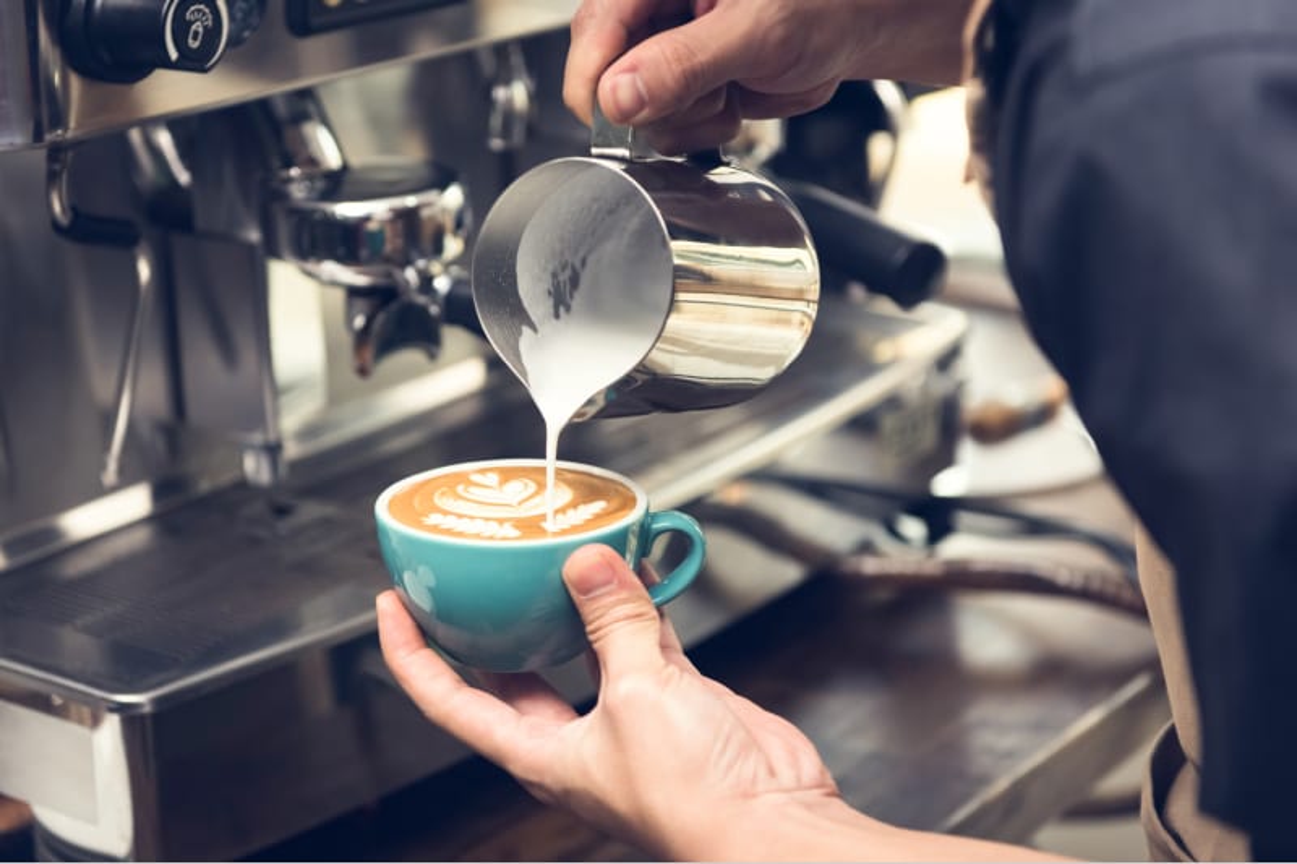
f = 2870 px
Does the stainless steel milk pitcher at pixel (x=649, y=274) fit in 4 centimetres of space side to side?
no
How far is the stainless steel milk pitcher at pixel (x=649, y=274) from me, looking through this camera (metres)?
1.012
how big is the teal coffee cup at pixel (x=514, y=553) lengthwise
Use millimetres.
109
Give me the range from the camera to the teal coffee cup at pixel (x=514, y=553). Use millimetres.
963
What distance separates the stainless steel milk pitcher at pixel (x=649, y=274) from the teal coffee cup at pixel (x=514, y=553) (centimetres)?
11.7
